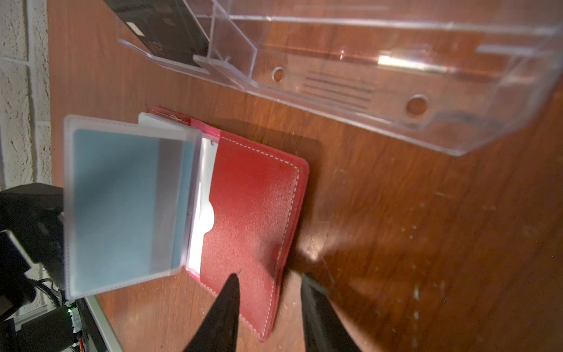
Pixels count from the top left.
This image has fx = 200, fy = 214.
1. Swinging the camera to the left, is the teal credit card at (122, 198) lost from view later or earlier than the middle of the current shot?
Later
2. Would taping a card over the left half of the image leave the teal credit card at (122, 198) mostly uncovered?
No
